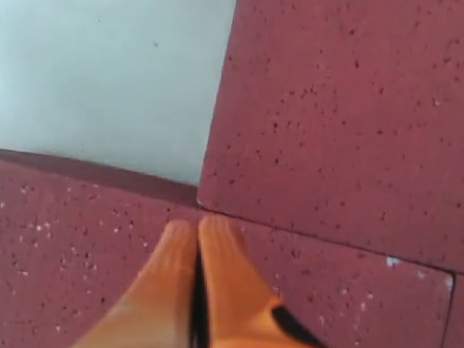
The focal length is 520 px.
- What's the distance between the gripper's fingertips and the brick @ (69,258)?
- 5.8 inches
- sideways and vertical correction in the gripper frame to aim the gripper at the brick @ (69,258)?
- left: 2.4 inches, then down: 3.0 inches
